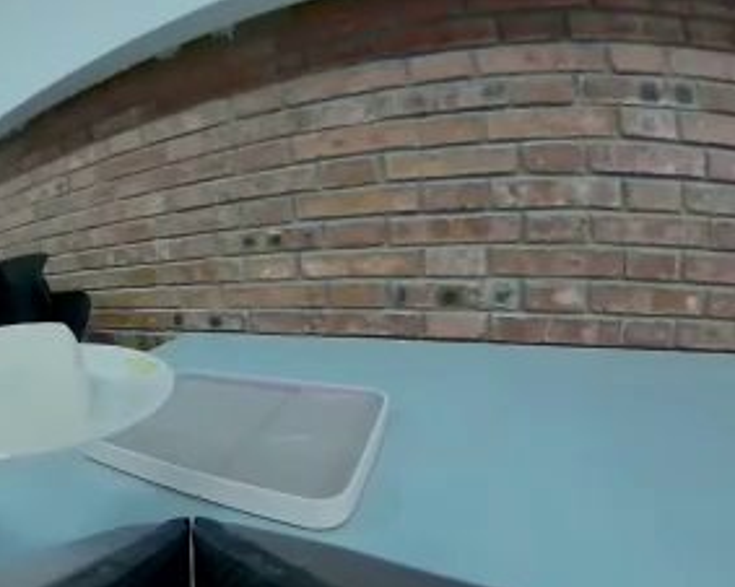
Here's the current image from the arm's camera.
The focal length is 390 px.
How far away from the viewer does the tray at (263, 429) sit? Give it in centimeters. Its depth is about 39.1 cm.
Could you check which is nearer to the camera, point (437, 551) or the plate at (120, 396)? The plate at (120, 396) is in front.
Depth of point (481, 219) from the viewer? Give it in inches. Maybe 29.3 in.
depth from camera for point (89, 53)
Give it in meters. Estimated at 0.648 m.
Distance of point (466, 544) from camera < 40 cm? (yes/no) Yes
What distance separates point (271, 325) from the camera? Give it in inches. Depth: 32.9 in.
